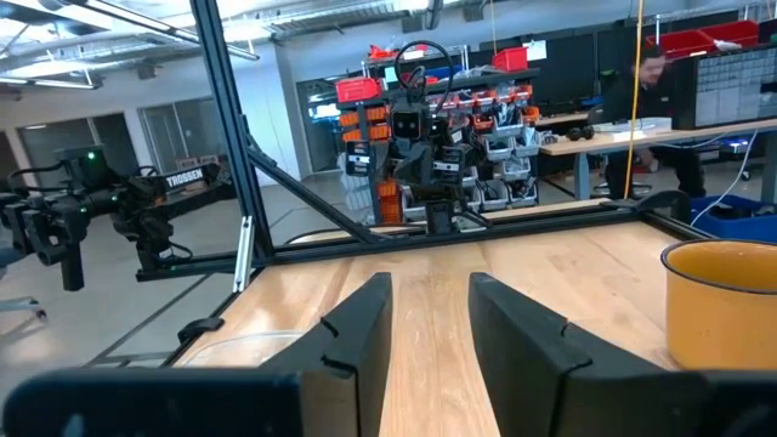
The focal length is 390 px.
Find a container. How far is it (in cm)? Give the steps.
Position in the image: (511, 60)
Endpoints: (493, 59), (527, 59)
Span in pixels = 527 - 493 = 34 px
Actual span ~ 20.7 cm
Depth = focal length * actual span / span in pixels = 390 * 20.7 / 34 = 237.4 cm
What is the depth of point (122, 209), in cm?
68.9
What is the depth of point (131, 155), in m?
5.117
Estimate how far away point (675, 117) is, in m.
2.253
